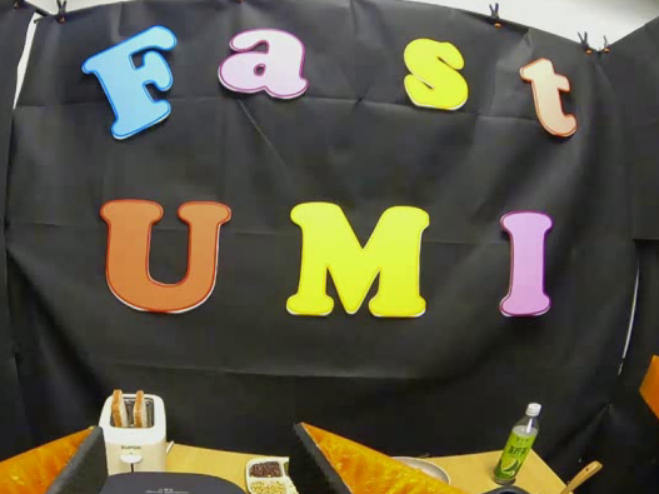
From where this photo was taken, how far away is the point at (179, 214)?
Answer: 889 mm
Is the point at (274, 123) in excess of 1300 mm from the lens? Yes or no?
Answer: no
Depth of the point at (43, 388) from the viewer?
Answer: 801 mm
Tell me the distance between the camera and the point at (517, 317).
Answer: 943 mm
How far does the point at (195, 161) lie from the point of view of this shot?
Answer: 902 mm
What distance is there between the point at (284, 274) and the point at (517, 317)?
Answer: 614 mm
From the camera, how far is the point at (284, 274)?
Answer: 924 mm
